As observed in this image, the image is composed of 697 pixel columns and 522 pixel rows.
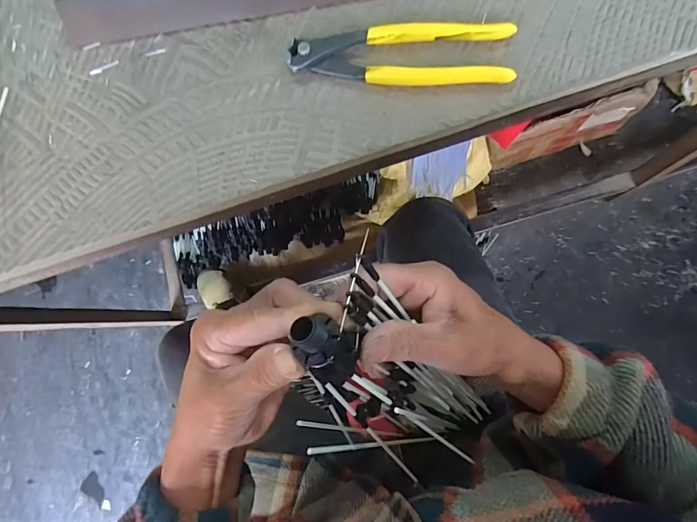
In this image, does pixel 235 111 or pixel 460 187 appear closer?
pixel 235 111

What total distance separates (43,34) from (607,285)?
1.17 metres

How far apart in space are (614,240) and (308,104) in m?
1.04

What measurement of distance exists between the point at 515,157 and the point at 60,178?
98.8 cm

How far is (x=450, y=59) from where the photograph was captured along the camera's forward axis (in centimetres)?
30.7

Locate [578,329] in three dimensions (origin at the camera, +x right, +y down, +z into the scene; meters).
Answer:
(0.573, 0.172, 1.028)

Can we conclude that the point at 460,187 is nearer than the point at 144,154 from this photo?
No

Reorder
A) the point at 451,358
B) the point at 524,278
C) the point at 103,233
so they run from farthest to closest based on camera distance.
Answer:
the point at 524,278 > the point at 103,233 > the point at 451,358

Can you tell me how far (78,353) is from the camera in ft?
3.99

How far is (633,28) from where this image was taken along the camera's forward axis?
295mm

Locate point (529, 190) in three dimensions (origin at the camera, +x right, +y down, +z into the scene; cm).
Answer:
(48.2, -18.7, 109.7)

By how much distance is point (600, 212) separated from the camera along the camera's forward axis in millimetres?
1074

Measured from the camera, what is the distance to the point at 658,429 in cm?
24.5

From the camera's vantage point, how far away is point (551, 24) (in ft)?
0.99

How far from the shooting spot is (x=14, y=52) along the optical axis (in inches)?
14.23

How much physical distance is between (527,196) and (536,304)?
287 millimetres

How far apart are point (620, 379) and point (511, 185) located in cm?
93.2

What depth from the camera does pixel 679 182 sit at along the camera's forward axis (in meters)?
1.08

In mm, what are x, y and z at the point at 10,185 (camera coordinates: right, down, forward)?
(-282, -63, 343)

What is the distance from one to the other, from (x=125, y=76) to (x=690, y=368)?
125.7 centimetres

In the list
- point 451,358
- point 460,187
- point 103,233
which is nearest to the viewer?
point 451,358

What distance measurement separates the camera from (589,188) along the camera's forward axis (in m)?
0.95

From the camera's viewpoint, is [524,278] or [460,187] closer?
[460,187]
